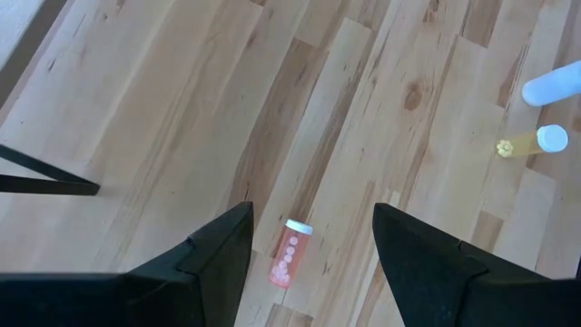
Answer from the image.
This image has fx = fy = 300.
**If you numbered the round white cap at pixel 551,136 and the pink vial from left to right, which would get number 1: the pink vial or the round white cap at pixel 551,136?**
the pink vial

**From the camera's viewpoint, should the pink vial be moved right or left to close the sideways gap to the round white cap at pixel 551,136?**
right

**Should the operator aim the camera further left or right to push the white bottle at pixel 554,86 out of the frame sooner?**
left

